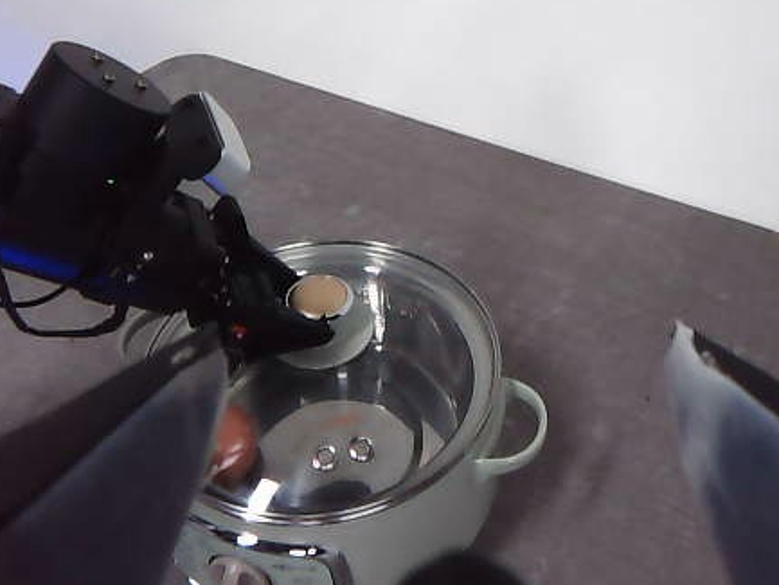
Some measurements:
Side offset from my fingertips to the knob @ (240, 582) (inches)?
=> 5 in left
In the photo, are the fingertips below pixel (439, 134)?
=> yes
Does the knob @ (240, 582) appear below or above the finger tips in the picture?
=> below
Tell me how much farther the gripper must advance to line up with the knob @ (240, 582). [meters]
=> 0.24 m
